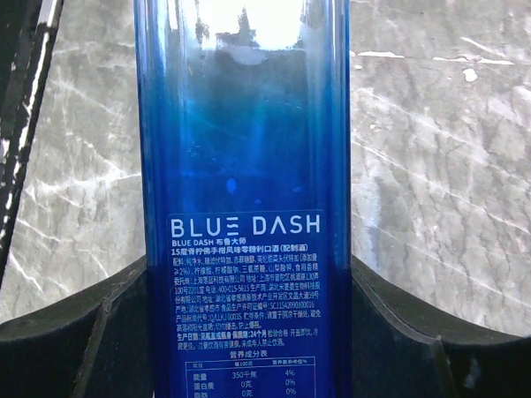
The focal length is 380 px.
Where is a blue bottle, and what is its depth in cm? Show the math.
Position in the image: (244, 101)
Opposite edges: (146, 212), (349, 210)
Size in the image = sqrt((349 - 146)^2 + (212 - 210)^2) = 203 px
Real size ≈ 5.7 cm
Depth = focal length * real size / size in the image = 380 * 5.7 / 203 = 10.7 cm
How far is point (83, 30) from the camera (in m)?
0.245
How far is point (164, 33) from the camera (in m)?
0.107
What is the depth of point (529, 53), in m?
0.207
